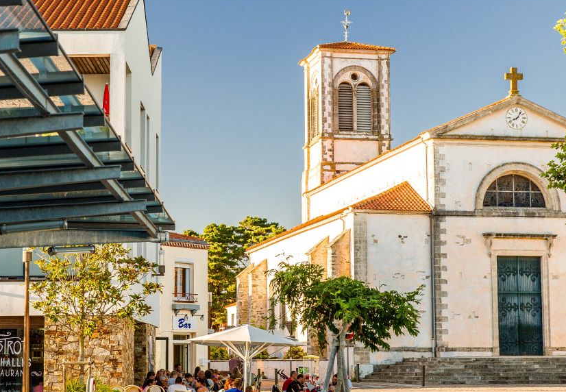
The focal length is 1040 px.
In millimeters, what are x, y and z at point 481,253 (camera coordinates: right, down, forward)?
(8705, 2539, 46071)

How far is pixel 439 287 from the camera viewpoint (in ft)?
149

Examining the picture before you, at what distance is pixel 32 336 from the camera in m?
22.0

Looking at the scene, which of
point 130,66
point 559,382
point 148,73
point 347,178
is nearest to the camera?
point 130,66

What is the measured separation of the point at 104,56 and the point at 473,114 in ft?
88.8

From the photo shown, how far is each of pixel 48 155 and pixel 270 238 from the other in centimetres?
5300

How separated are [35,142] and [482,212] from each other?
3933 cm

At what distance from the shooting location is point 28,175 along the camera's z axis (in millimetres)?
8905

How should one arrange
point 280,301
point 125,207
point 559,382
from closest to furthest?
point 125,207 → point 280,301 → point 559,382

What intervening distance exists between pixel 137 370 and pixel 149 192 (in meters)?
17.9

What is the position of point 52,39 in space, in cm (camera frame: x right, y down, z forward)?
(-143, -97, 644)

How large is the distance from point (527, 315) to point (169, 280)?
15.8 metres

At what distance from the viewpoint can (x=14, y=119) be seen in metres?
7.16

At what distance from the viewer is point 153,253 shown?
30661 mm

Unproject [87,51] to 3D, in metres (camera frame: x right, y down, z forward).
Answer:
(-4.12, -3.04, 21.83)

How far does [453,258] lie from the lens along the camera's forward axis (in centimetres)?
4589

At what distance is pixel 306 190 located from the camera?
63.1 metres

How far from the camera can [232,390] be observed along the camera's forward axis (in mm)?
20429

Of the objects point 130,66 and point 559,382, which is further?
point 559,382

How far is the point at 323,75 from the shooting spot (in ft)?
196

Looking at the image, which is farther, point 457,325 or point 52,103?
point 457,325

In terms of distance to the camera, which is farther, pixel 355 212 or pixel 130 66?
pixel 355 212

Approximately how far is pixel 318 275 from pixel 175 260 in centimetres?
2927
